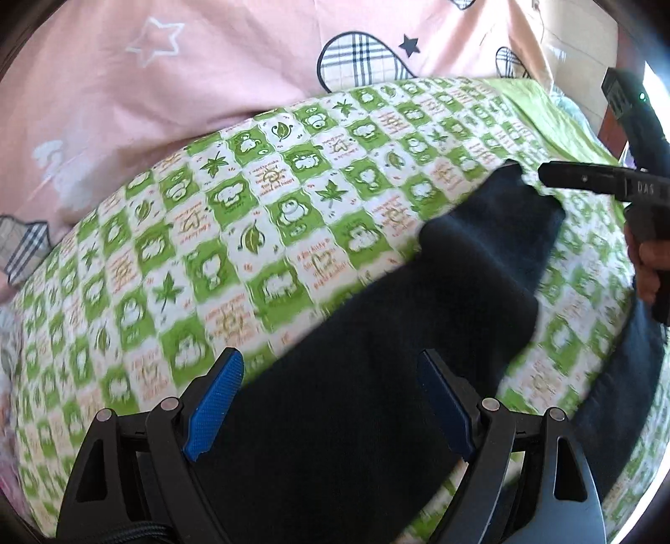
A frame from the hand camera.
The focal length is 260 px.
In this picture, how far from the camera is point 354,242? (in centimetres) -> About 21.4 centimetres.
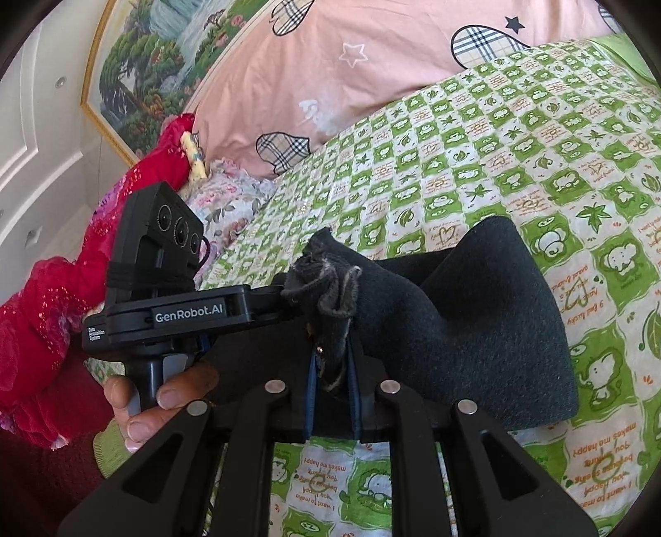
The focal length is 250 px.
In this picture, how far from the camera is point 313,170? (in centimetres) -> About 51.4 centimetres.
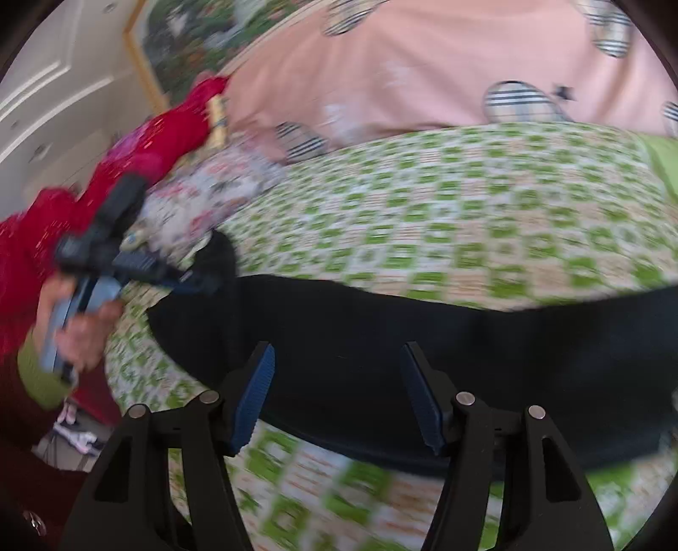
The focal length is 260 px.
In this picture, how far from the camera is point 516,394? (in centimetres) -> About 12.5 centimetres.
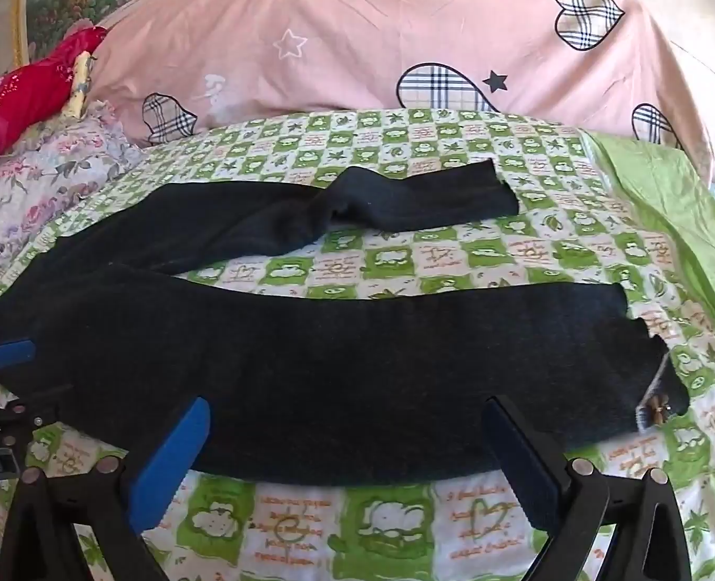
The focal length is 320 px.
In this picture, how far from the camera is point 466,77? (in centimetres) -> About 45.2 centimetres.
